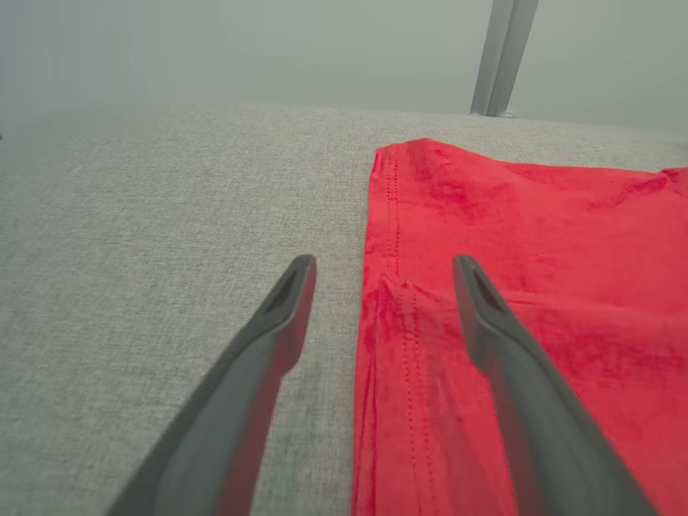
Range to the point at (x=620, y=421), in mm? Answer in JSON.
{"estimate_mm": 115}
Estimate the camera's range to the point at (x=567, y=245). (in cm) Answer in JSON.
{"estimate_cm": 17.7}
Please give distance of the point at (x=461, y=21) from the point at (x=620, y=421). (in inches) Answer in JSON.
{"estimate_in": 23.2}
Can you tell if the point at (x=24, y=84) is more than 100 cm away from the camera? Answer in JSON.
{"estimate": false}
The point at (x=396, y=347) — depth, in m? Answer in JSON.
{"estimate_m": 0.137}
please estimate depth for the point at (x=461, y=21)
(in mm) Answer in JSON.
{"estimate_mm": 510}
